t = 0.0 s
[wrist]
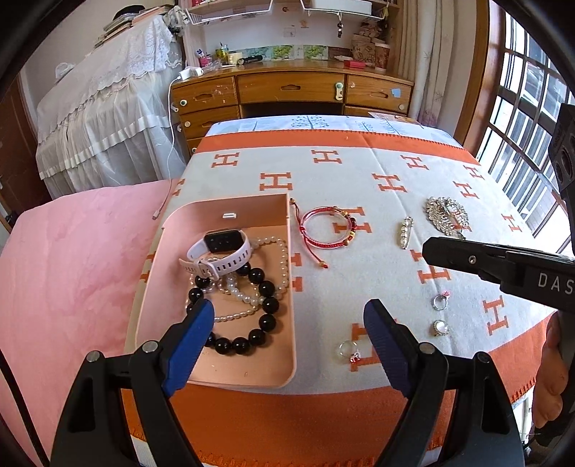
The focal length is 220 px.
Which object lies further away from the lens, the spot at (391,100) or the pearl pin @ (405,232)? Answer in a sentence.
The spot at (391,100) is the more distant one.

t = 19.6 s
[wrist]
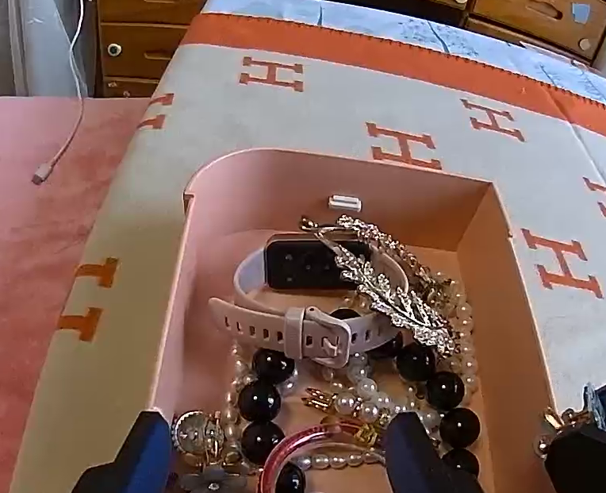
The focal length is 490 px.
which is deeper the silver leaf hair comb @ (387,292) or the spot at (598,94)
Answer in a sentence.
The spot at (598,94) lies farther out.

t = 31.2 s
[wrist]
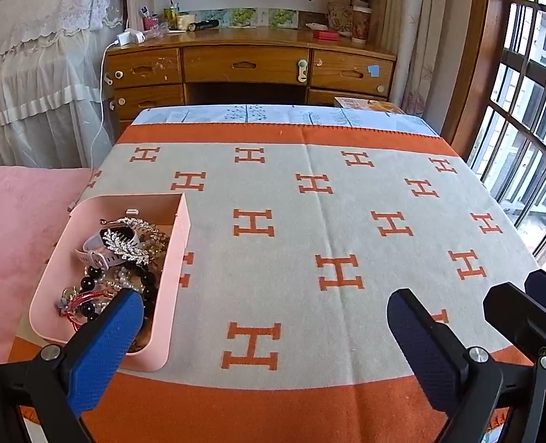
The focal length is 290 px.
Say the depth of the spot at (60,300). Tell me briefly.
Looks like 9 in.

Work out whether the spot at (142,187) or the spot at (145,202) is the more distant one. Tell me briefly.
The spot at (142,187).

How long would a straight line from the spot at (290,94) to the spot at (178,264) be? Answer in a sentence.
That's roughly 40 in.

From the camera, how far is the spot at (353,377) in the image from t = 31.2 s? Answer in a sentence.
I'd estimate 8 in.

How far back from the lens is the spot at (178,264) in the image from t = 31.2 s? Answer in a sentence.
The spot at (178,264) in the image from t = 31.2 s sits about 11 in away.

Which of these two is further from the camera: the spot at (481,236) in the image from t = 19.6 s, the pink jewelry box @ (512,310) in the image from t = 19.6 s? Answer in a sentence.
The spot at (481,236) in the image from t = 19.6 s is farther.

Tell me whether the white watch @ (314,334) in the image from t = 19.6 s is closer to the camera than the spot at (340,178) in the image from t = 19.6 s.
Yes

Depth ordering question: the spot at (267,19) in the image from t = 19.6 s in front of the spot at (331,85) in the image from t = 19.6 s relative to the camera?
No

